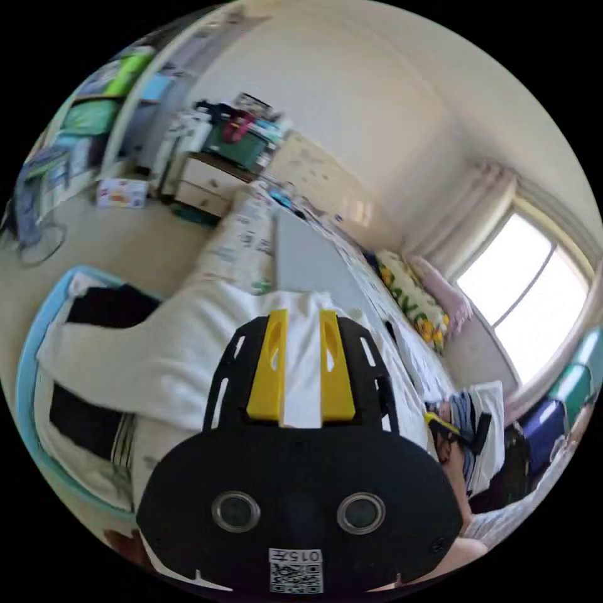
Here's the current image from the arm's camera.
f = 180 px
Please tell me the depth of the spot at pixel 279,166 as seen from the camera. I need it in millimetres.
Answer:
~1350 millimetres
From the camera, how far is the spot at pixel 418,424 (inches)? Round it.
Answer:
~13 inches
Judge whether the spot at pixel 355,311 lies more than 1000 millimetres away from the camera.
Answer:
Nope
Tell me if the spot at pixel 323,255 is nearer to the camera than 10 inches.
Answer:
Nope
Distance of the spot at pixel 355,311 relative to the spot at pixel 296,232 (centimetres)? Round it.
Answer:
~51 centimetres
